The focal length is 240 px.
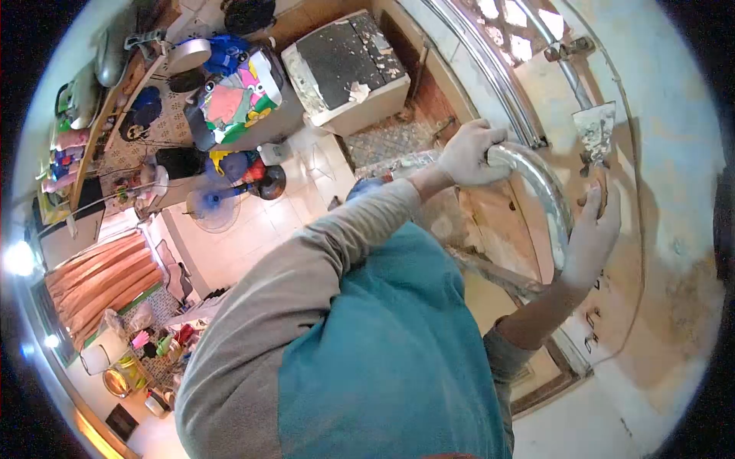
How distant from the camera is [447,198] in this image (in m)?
0.699

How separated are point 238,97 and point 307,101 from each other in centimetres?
41.5

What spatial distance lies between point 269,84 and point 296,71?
164 millimetres

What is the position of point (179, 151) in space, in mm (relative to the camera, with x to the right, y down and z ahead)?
(-1450, -571, 1255)

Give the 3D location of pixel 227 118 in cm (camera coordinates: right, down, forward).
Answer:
(-82.1, -61.3, 103.6)

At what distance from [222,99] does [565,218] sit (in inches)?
59.40

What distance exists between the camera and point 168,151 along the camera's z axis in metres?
1.180

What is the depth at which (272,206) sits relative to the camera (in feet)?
7.034

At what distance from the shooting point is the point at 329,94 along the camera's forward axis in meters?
1.035

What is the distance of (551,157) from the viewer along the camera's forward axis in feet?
1.755

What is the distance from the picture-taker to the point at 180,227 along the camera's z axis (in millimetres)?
2024

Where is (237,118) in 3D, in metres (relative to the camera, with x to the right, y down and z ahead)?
(-0.745, -0.603, 1.041)

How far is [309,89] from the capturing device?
103.7 centimetres

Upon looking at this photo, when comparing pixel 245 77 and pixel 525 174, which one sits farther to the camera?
pixel 245 77

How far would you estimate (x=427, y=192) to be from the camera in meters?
0.327

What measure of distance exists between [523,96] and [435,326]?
2.294 feet

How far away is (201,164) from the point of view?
1.418m

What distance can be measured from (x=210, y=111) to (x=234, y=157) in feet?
1.847

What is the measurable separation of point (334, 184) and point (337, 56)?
1107 millimetres
